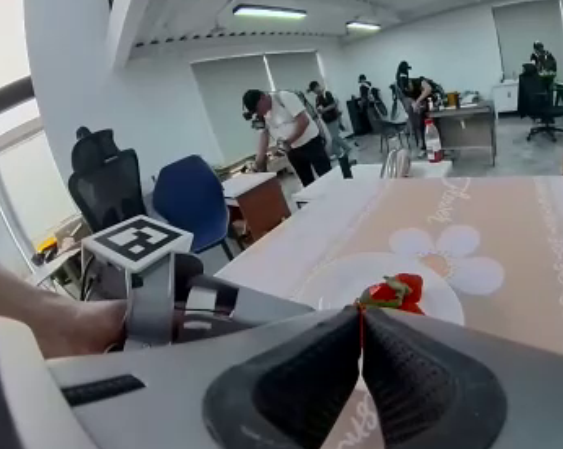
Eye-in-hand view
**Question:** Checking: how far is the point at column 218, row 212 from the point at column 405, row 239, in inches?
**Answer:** 53.1 inches

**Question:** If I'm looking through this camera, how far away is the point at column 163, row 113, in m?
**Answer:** 3.622 meters

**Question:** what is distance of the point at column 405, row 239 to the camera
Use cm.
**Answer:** 33.1 centimeters

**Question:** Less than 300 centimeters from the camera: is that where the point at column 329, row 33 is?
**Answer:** no

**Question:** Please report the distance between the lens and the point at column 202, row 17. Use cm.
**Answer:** 282.7 centimeters

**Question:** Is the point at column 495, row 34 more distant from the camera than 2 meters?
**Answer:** yes

